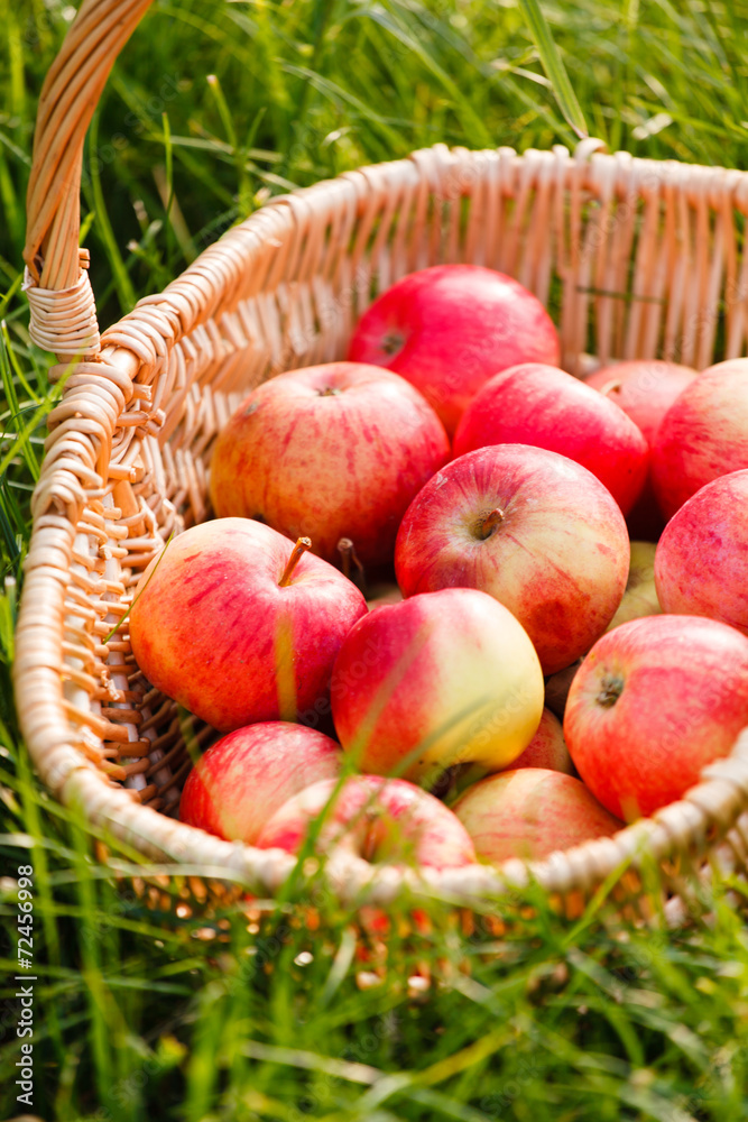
The yellow-green apple seen at x=329, y=457 has a width of 7.3 cm.
The camera sees the yellow-green apple seen at x=329, y=457 at a depth of 46.1 cm.
